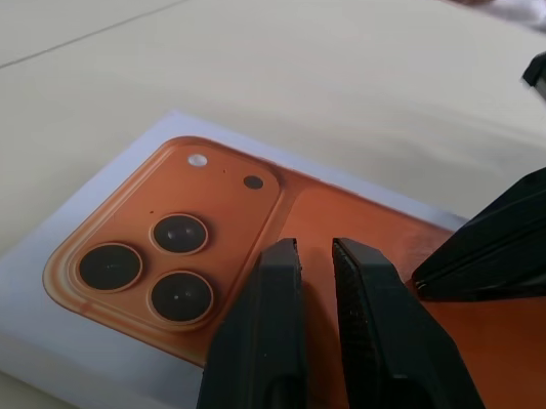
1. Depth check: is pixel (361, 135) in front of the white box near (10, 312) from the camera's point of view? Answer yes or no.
No.
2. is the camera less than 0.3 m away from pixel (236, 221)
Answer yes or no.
Yes.
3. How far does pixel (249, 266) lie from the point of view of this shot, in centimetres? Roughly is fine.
About 11 cm.
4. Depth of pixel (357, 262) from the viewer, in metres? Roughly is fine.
About 0.08 m.
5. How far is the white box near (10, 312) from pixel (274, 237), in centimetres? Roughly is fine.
About 7 cm.
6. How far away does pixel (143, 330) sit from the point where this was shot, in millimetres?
About 86 mm.
